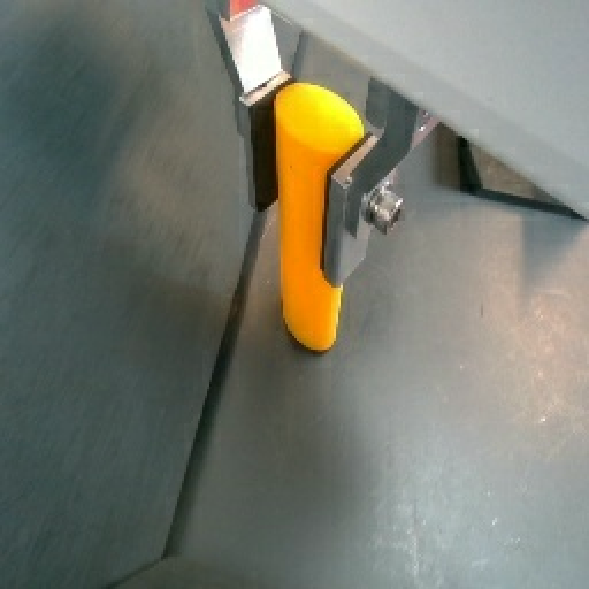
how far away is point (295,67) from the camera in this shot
30.7cm
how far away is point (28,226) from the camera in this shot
13.7cm
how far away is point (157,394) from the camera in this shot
16.0cm
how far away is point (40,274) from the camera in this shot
13.7cm
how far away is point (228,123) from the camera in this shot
22.5cm
